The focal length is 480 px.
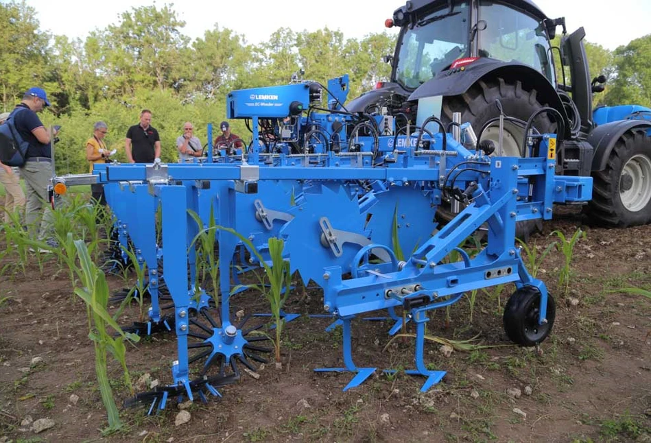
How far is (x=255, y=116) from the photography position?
16.3 ft

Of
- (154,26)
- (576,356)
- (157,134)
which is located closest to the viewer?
(576,356)

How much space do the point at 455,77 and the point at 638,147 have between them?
243 cm

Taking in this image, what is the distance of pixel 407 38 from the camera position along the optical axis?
18.4ft

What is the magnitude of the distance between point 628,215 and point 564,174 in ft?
3.40

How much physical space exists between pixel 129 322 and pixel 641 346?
2.96 metres

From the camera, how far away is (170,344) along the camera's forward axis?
8.73 feet

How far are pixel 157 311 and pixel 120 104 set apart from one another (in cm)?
2206

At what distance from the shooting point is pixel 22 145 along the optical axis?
4848mm

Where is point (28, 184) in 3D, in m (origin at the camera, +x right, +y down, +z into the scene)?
(-3.08, -0.39, 5.03)

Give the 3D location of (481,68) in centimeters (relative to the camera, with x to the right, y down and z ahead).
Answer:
(133, -131, 414)

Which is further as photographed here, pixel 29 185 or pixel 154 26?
pixel 154 26

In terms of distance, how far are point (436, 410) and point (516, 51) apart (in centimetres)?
411

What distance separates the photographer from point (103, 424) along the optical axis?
1896mm

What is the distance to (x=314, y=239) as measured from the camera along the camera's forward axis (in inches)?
89.8

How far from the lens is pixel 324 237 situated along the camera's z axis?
90.2 inches

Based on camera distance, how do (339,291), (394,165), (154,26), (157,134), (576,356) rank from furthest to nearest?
1. (154,26)
2. (157,134)
3. (394,165)
4. (576,356)
5. (339,291)

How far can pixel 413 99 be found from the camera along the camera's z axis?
4.49m

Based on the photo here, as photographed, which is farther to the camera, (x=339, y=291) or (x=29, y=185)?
(x=29, y=185)

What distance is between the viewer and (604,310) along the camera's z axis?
3.04m

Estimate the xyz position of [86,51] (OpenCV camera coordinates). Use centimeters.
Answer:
(-1345, -957, 2731)

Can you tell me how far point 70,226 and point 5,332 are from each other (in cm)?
102

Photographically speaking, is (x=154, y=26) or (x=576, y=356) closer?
(x=576, y=356)
